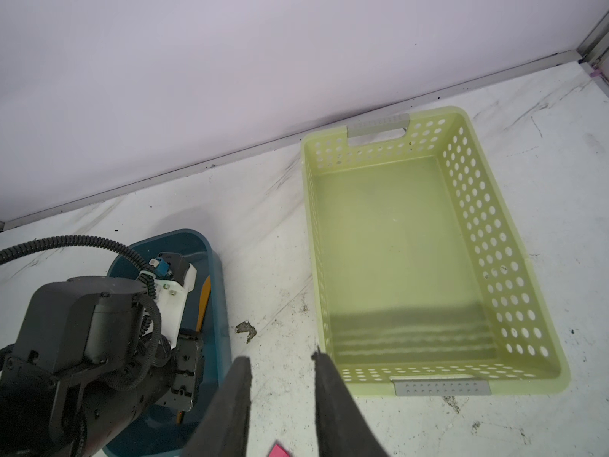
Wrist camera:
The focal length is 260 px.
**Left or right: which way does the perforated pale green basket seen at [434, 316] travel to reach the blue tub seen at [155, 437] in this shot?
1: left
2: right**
1

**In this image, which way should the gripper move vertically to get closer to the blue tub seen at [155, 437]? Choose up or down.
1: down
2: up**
1

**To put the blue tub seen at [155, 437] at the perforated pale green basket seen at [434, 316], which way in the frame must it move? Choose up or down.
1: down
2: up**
2

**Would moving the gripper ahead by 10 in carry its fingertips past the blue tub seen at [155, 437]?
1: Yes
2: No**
1

